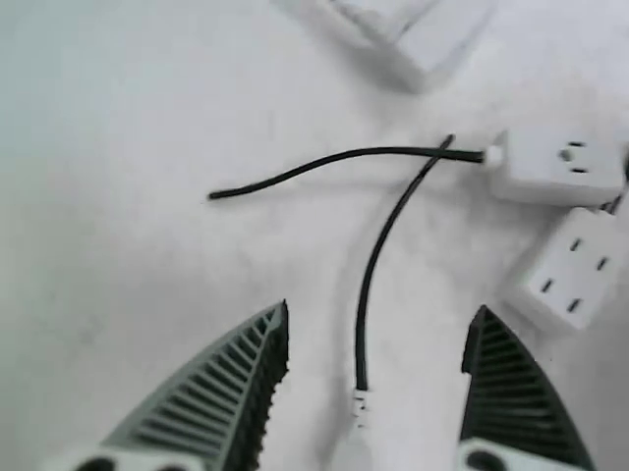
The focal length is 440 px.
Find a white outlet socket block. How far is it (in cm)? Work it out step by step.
Pixel: (557, 166)
Edges: (555, 126), (555, 204)
Apparent size = 204 − 126 = 78 px
Physical size ≈ 3.4 cm
Distance from the camera = focal length × physical size ÷ apparent size = 440 × 3.4 ÷ 78 = 19.2 cm
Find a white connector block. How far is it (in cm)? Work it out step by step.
Pixel: (562, 282)
Edges: (532, 321), (613, 217)
Apparent size = √((613 − 532)² + (321 − 217)²) = 132 px
Physical size ≈ 5.5 cm
Distance from the camera = focal length × physical size ÷ apparent size = 440 × 5.5 ÷ 132 = 18.3 cm
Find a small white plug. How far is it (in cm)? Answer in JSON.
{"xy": [352, 453], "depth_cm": 19.0}
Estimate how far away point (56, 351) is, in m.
0.21
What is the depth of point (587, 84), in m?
0.21
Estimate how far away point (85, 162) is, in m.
0.23
